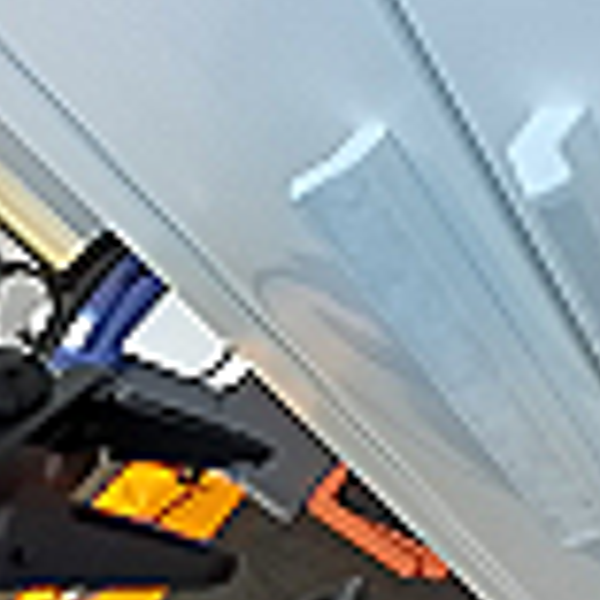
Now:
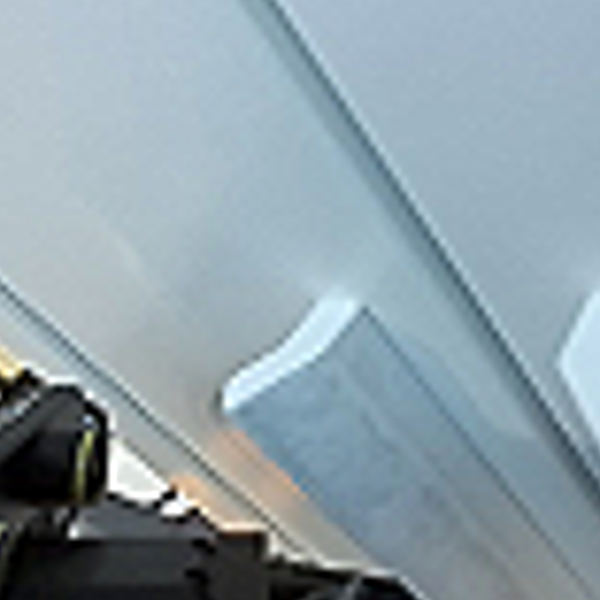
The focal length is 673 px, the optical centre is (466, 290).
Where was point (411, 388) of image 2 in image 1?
[420, 198]
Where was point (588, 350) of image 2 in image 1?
[527, 145]
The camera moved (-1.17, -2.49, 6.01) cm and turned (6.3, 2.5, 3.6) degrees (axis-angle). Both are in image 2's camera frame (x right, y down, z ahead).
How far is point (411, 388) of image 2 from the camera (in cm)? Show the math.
In image 1: (420, 198)
Lens distortion: small
Without the rotation = (420, 198) rotated by (-6.3, -2.5, -3.6) degrees = (388, 276)
Parallax in y = 276 - 388 = -112 px
Pixels from centre = 276 - 290 = -14 px
Depth = (focal length * move down - pixels from centre * move ahead) / parallax = (673 * (-2.49) - (-14) * 6.01) / (-112) = (-1675.77 - (-84.14)) / (-112) = -1591.63 / (-112) = 14.2 cm
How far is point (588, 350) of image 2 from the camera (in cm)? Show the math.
In image 1: (527, 145)
Lens distortion: small
Without the rotation = (527, 145) rotated by (-6.3, -2.5, -3.6) degrees = (490, 219)
Parallax in y = 219 - 350 = -131 px
Pixels from centre = 219 - 290 = -71 px
Depth = (focal length * move down - pixels from centre * move ahead) / parallax = (673 * (-2.49) - (-71) * 6.01) / (-131) = (-1675.77 - (-426.71)) / (-131) = -1249.06 / (-131) = 9.5 cm
